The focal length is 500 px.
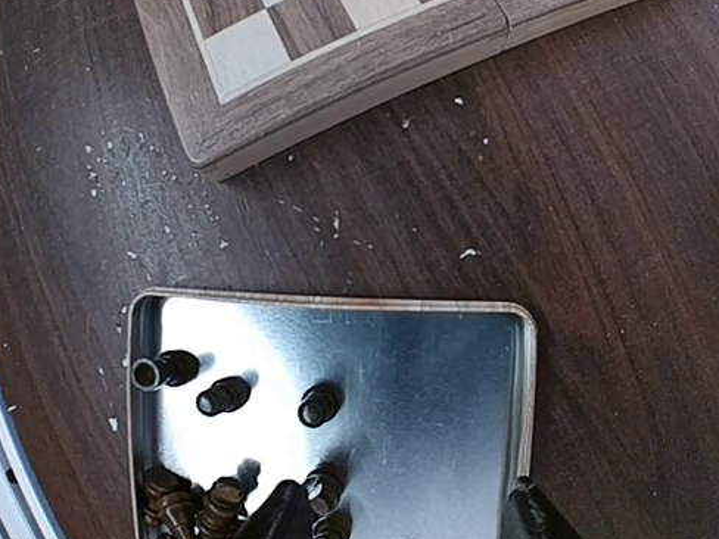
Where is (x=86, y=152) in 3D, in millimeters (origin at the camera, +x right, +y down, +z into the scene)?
(-138, -56, 221)

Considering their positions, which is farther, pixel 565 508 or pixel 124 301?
pixel 124 301

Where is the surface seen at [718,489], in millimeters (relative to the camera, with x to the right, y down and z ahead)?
(170, 111, 182)

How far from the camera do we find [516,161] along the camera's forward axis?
203 millimetres

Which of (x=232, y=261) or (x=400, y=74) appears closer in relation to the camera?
(x=400, y=74)

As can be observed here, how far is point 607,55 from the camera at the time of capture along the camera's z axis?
0.202 metres

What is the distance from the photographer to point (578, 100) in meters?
0.202

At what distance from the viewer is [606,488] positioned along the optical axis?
0.620 feet

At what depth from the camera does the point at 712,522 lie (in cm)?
18.1

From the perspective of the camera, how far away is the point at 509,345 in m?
0.195

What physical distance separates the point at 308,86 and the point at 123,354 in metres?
0.145

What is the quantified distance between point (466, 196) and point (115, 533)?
0.233 m

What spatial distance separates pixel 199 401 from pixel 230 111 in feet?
0.372

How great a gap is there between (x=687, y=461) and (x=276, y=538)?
20.2 centimetres

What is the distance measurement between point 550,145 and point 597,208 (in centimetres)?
3.5

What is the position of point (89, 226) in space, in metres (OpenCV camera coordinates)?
(-0.131, -0.019, 0.218)

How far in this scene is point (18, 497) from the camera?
213 millimetres

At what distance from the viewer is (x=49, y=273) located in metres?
0.219

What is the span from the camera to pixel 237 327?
0.207 metres

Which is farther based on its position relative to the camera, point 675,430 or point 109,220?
point 109,220

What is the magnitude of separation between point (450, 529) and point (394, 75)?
0.190m
